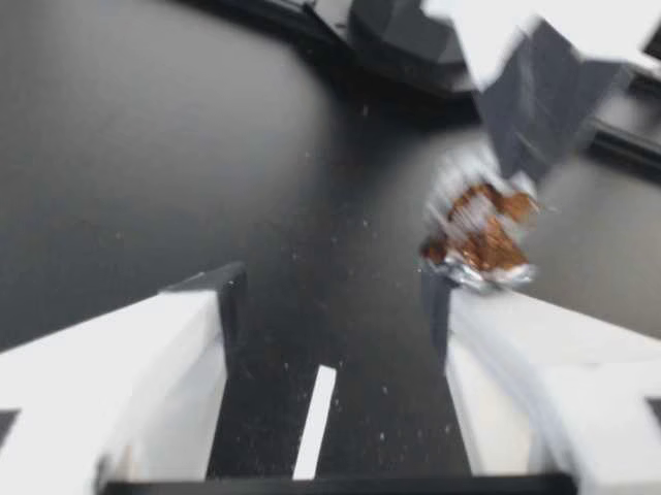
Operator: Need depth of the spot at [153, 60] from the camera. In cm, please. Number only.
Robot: 48.3
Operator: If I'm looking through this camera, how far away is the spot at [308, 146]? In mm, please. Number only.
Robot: 466
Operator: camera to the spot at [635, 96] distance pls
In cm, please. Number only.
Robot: 70.5
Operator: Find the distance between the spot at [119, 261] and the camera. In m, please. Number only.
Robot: 0.348
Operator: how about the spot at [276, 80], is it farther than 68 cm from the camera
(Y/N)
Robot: N
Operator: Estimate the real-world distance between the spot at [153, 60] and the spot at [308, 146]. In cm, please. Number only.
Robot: 13.4
